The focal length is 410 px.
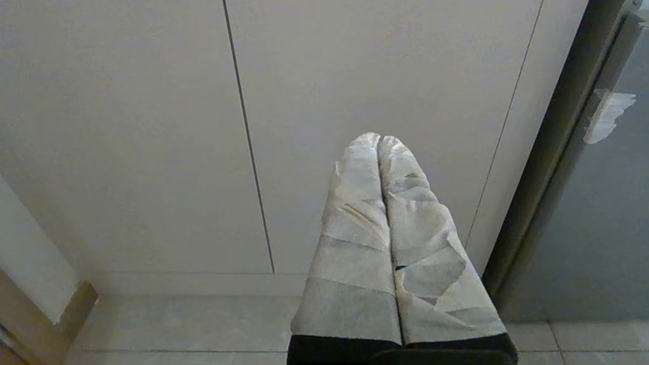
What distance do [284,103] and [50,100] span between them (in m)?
0.473

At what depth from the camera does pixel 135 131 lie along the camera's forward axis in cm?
90.1

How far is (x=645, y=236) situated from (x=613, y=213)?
0.138m

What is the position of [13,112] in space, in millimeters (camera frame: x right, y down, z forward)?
(-643, -145, 878)

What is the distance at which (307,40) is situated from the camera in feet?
2.436

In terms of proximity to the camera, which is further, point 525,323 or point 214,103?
point 525,323

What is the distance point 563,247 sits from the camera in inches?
39.26

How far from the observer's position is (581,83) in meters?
0.764

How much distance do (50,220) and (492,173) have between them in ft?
3.692

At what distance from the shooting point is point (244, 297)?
1.285m

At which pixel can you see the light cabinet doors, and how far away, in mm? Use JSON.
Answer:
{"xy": [124, 97], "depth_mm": 843}

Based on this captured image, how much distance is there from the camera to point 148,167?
38.31 inches

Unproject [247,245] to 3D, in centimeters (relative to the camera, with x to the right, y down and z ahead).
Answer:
(-21.0, 17.1, 115.6)

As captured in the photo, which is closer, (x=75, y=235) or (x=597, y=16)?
(x=597, y=16)

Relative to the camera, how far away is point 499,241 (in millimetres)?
1161

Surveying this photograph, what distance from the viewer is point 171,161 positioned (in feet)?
3.132

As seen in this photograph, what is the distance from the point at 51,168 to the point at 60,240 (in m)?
0.279
